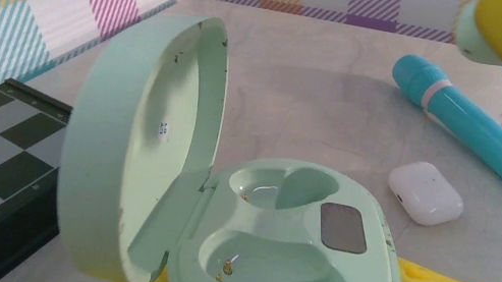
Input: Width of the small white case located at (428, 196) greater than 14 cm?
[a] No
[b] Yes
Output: [a] No
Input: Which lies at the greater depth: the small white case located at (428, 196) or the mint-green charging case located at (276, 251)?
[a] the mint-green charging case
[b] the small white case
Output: [b] the small white case
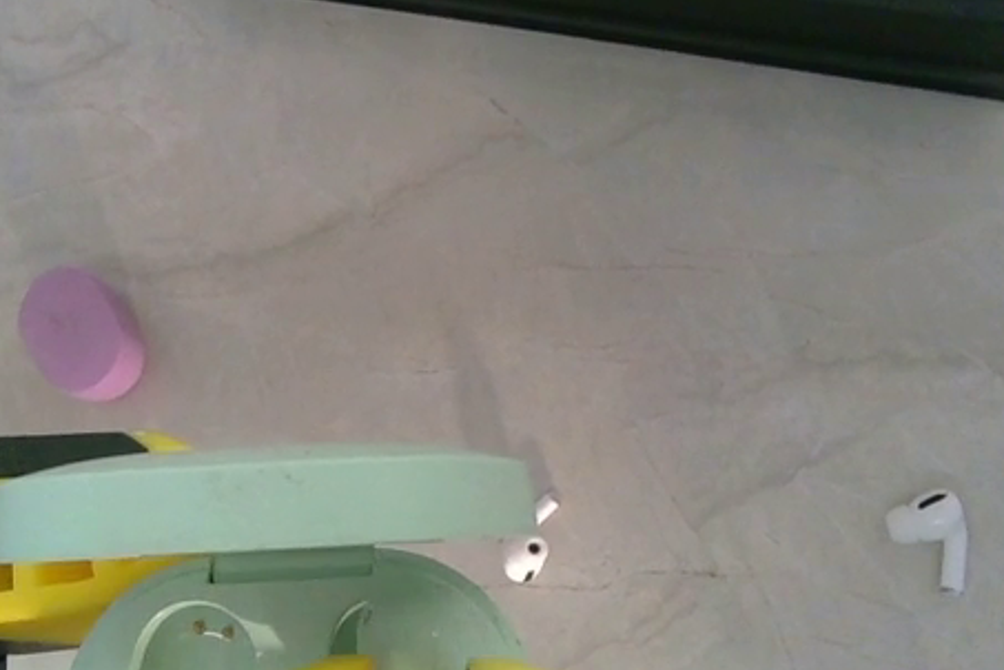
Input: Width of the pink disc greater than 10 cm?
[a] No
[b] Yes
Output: [a] No
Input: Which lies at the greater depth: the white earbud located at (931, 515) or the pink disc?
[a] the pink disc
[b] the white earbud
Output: [a] the pink disc
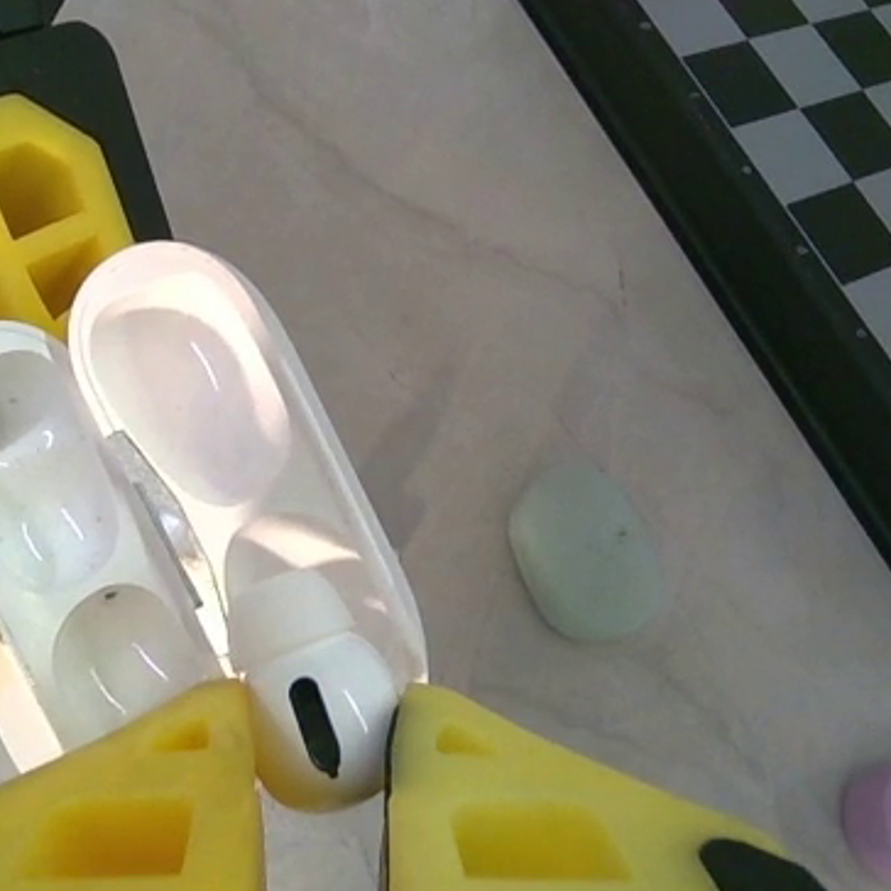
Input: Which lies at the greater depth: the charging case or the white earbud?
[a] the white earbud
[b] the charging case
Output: [b] the charging case
